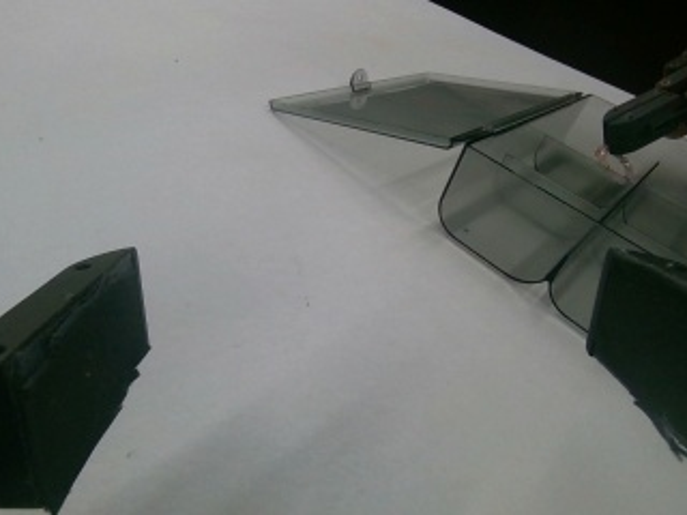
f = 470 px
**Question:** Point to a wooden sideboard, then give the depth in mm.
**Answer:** not in this picture

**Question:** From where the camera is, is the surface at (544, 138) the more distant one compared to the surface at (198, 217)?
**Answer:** yes

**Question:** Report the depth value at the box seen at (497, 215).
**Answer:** 211mm

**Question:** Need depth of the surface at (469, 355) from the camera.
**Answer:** 177mm

